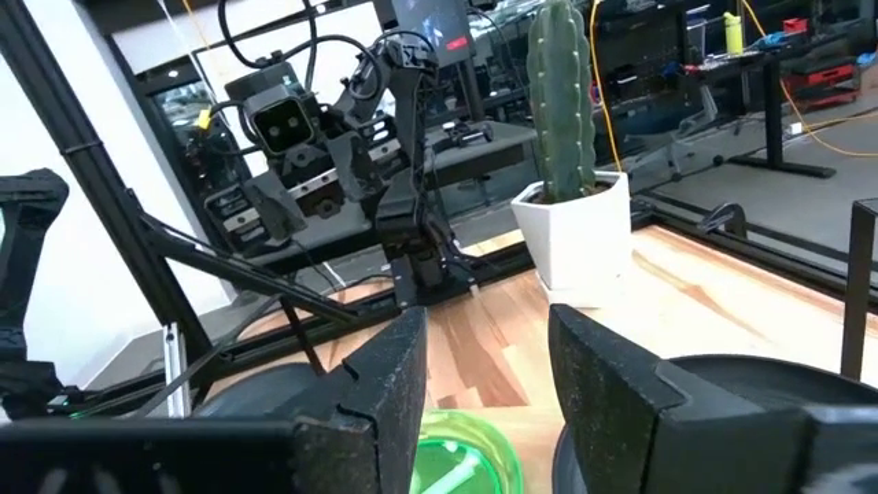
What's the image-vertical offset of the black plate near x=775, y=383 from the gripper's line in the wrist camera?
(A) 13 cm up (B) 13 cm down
(B) 13 cm down

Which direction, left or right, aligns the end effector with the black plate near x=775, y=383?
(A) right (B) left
(A) right

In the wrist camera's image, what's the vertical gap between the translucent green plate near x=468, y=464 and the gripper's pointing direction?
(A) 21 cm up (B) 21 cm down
(B) 21 cm down

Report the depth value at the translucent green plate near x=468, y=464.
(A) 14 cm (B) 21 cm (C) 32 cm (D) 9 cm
(C) 32 cm

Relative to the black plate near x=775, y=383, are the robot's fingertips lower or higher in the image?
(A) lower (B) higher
(B) higher

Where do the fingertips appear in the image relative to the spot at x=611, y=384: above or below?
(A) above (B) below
(A) above

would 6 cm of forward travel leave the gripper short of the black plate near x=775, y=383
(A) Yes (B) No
(A) Yes

